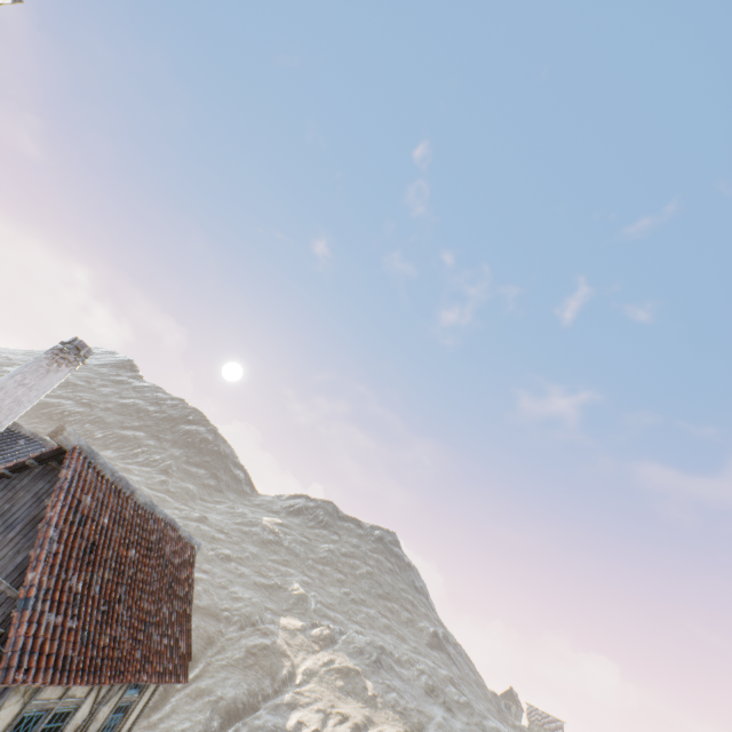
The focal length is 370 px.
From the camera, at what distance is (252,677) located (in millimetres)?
34906

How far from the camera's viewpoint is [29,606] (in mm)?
5711

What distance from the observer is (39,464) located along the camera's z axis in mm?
7426

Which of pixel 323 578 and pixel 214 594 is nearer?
pixel 214 594

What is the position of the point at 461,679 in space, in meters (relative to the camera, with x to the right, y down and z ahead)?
(18.33, 60.26, 70.25)

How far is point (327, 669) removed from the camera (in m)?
42.7

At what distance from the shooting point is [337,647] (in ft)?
162

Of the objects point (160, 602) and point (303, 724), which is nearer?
point (160, 602)

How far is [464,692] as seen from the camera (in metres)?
61.2

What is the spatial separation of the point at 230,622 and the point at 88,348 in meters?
45.0

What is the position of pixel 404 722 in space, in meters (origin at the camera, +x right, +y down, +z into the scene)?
(4.15, 38.57, 39.62)

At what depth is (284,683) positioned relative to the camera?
36.9 meters

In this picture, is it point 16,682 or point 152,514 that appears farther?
point 152,514

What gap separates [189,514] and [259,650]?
37441mm

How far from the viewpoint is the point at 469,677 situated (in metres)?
77.3

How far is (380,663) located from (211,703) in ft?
94.4

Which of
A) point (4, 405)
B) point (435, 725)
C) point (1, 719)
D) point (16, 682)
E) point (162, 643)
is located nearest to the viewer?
point (16, 682)

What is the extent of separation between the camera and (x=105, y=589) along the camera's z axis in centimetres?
776

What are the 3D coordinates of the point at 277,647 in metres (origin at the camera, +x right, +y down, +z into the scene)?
(-9.97, 31.70, 41.16)

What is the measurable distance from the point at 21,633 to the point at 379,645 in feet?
202

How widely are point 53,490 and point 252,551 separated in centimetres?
6992

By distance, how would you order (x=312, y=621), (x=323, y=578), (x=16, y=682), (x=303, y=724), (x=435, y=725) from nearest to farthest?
(x=16, y=682), (x=303, y=724), (x=435, y=725), (x=312, y=621), (x=323, y=578)

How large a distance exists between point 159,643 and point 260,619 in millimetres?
45220
